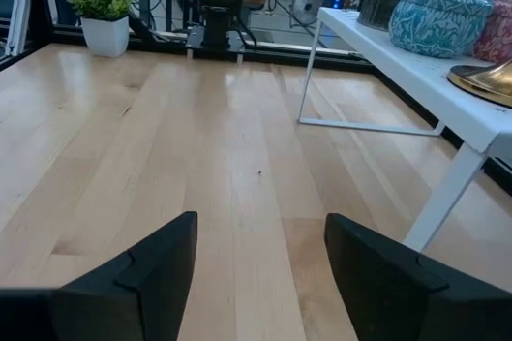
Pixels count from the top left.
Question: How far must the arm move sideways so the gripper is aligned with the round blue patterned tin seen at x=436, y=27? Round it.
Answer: right: 13 centimetres

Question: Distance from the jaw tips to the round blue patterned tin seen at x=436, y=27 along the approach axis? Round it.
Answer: 14 centimetres

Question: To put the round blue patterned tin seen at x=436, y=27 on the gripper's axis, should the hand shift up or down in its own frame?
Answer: up

